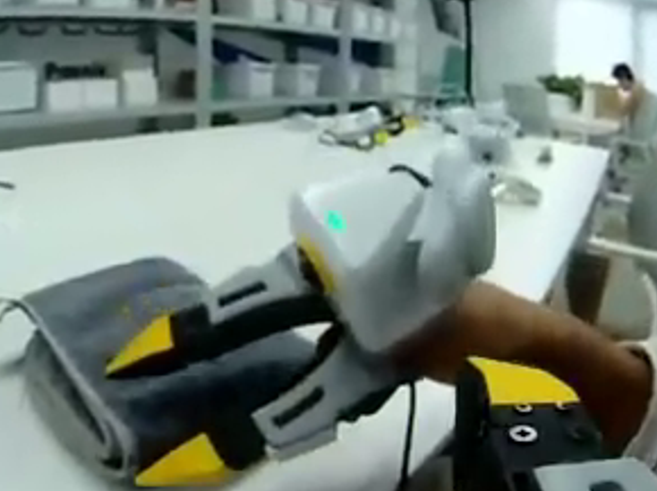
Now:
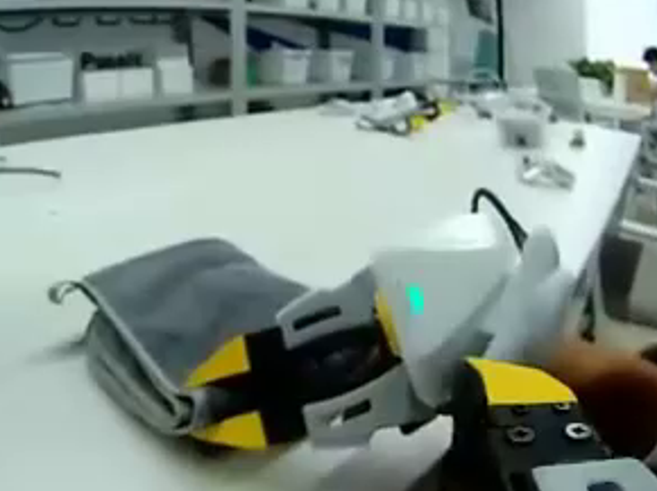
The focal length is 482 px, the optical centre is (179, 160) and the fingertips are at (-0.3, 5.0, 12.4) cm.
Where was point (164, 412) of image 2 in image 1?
[97, 440]
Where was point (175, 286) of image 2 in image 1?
[116, 307]
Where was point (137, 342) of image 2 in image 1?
[72, 366]
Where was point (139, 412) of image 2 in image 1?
[74, 440]
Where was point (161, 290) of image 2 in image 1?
[102, 311]
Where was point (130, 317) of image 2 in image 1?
[66, 339]
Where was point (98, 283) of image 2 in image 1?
[37, 302]
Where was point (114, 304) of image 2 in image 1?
[51, 324]
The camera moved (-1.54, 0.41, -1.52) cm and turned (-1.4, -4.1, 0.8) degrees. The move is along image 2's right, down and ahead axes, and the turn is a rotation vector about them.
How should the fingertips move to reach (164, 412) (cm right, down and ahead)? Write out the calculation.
Match in image 1: (97, 440)
Lens distortion: too large to triangulate
Depth ≈ 26.3 cm
Right of the camera ≈ -0.9 cm
Down from the camera ≈ 15.3 cm
From the fingertips = (right, down, depth) - fingertips = (-0.9, 15.3, 26.3) - (-0.3, 5.0, 12.4) = (-0.6, 10.3, 13.9) cm
Would the fingertips close on that exact spot? no
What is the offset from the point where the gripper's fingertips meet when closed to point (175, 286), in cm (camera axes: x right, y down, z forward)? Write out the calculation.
Match in image 1: (116, 307)
Lens distortion: too large to triangulate
Depth ≈ 37.0 cm
Right of the camera ≈ -0.3 cm
Down from the camera ≈ 9.9 cm
From the fingertips = (right, down, depth) - fingertips = (-0.3, 9.9, 37.0) - (-0.3, 5.0, 12.4) = (0.0, 4.9, 24.6) cm
Would the fingertips close on that exact spot? no
